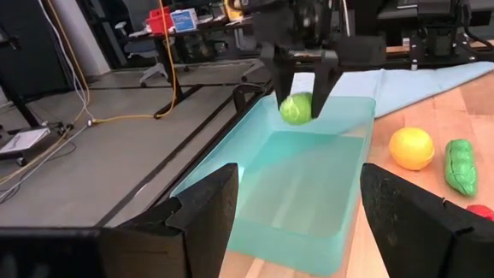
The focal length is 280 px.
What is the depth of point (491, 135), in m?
0.389
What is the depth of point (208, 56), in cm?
382.8
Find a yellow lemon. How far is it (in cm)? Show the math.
Position in the image: (411, 142)
Edge pixels: (399, 130), (425, 165)
Span in the image = sqrt((425 - 399)^2 + (165 - 130)^2) = 44 px
True span ≈ 5.3 cm
Distance from the camera = focal length * true span / span in the image = 280 * 5.3 / 44 = 33.7 cm
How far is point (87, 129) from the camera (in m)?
2.813
